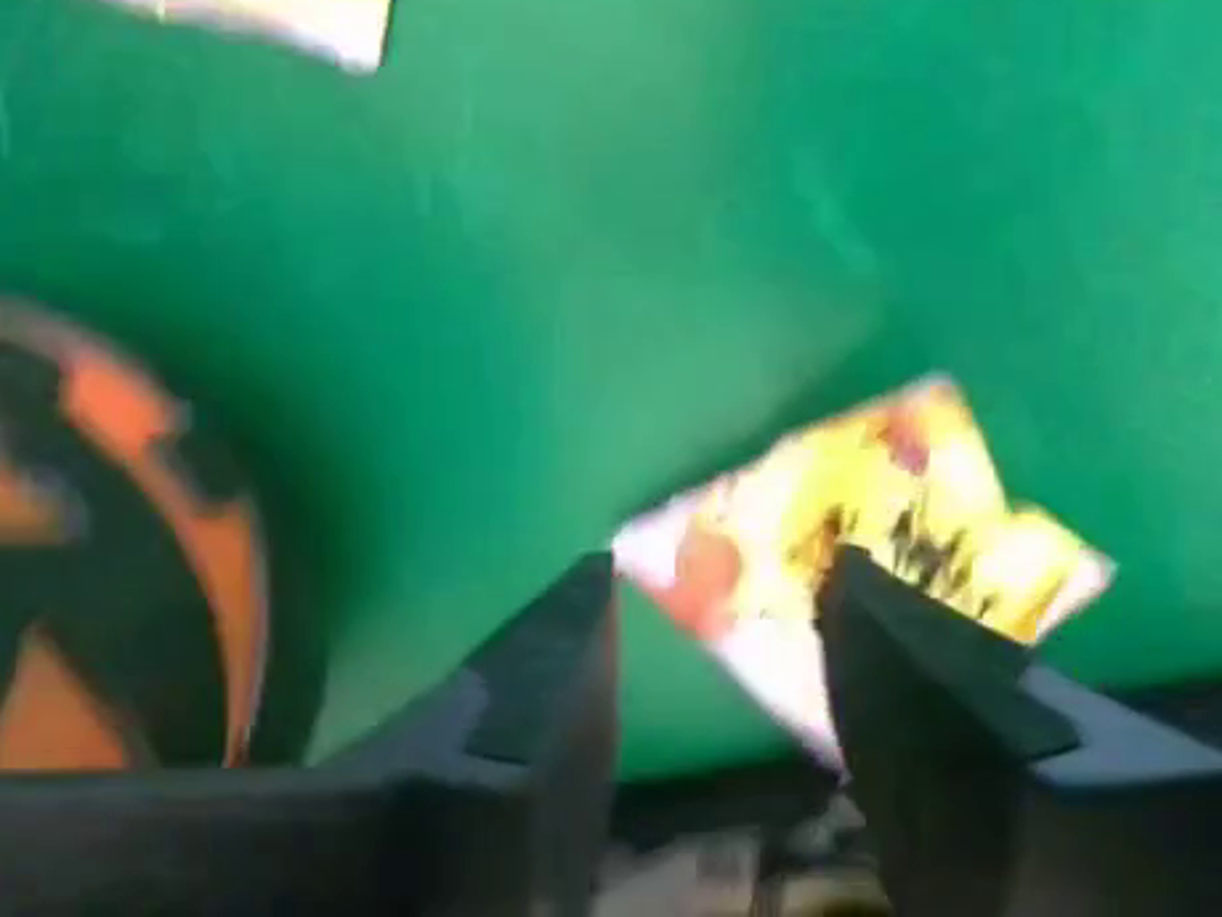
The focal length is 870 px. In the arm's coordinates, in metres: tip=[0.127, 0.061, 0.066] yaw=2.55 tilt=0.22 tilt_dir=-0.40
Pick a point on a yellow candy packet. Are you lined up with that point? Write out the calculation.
Yellow candy packet: pixel (877, 482)
Going straight down, the gripper lands at: (776, 394)
Gap right in the image: about 0.020 m
Gap up in the image: about -0.012 m
Image right, in the arm's axes = (cos(yaw), sin(yaw)) = (cos(2.55), sin(2.55)) = (-0.830, 0.558)
Image up, in the arm's axes = (-sin(yaw), cos(yaw)) = (-0.558, -0.830)
Move = gap right * image right + gap up * image up = 0.020 * (-0.830, 0.558) + (-0.012) * (-0.558, -0.830) = (-0.010, 0.021) m
Goal = tip + move = (0.127, 0.061) + (-0.010, 0.021) = (0.117, 0.082) m
Length of the move = sqrt((-0.010)^2 + 0.021^2) = 0.023 m
Lined up (within 0.02 m)? 0.023 >= 0.02, so no
